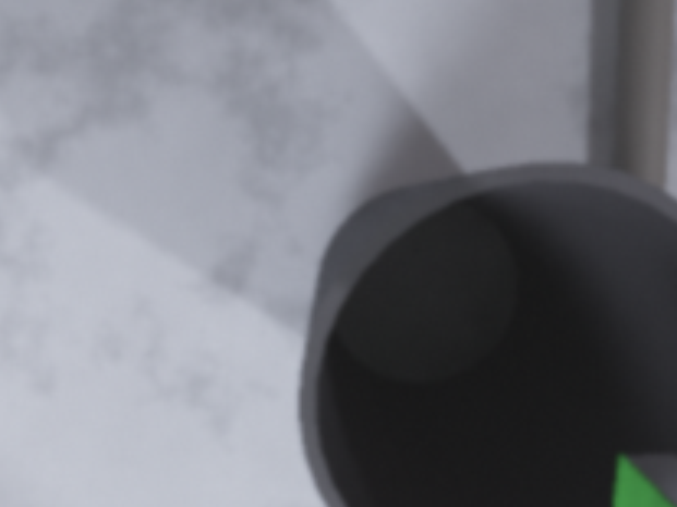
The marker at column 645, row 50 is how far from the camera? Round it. 24 centimeters
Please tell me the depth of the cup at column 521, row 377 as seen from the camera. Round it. 24 centimeters
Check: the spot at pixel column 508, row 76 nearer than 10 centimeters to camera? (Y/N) N
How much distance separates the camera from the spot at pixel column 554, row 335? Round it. 23 centimeters
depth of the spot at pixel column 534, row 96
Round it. 25 centimeters
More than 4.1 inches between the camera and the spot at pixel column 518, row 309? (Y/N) Y
